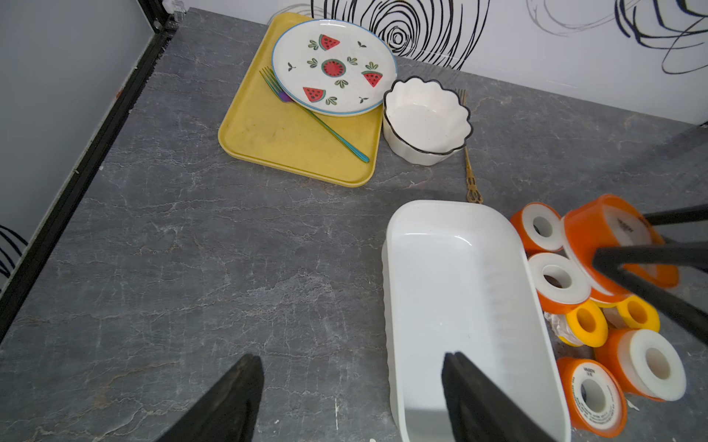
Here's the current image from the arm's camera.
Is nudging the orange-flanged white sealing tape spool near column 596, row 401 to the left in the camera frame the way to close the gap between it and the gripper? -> yes
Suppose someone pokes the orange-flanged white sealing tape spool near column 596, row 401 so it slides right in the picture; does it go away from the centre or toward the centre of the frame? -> away from the centre
